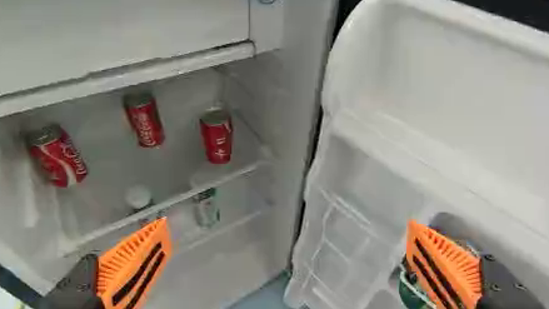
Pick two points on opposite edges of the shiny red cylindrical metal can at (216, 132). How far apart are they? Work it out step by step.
True size ~ 10.5 cm
Opposite edges: (216, 109), (216, 163)
Size in the image = 163 - 109 = 54 px
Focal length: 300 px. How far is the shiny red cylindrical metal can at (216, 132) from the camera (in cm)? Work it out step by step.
Distance from the camera = focal length * true size / size in the image = 300 * 10.5 / 54 = 58.3 cm
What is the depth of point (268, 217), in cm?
80.3
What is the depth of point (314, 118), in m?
0.471
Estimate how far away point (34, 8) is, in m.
0.258
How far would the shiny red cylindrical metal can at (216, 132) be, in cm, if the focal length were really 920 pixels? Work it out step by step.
Distance from the camera = focal length * true size / size in the image = 920 * 10.5 / 54 = 178.9 cm
